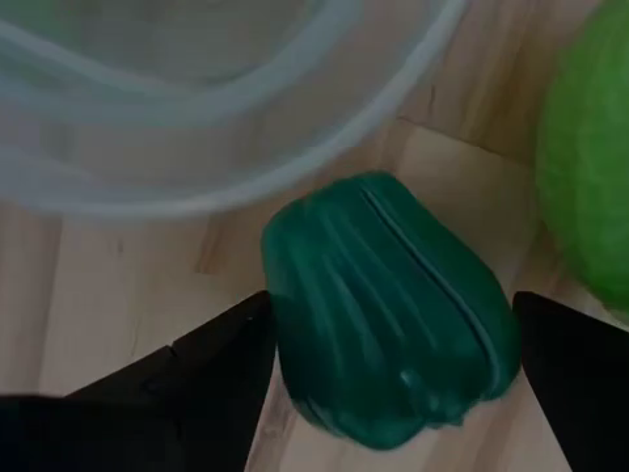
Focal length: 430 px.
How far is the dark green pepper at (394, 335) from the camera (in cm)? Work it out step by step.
Physical size ≈ 4.6 cm
Edges: (338, 183), (427, 425)
Size in the image = √((427 - 338)² + (425 - 183)²) = 258 px
Depth = focal length · physical size / size in the image = 430 · 4.6 / 258 = 7.7 cm
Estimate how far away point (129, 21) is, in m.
0.09
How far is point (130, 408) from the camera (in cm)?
5.0
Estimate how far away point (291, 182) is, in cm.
10.0
